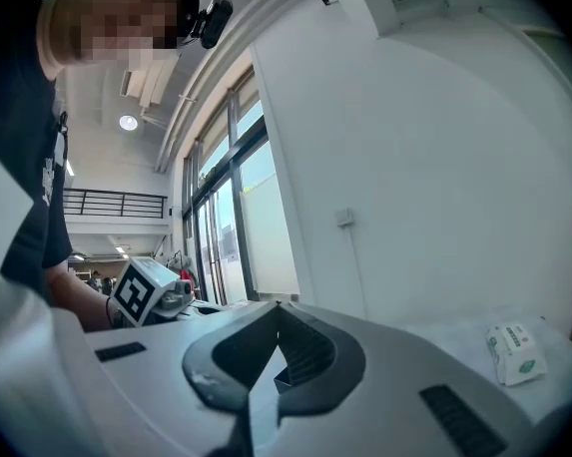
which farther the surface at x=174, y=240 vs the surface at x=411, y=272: surface at x=174, y=240
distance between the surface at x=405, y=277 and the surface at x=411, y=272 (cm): 4
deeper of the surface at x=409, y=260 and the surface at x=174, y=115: surface at x=174, y=115
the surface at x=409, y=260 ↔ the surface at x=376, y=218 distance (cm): 25
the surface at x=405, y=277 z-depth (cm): 58
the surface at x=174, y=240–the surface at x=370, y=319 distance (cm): 418
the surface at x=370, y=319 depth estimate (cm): 65
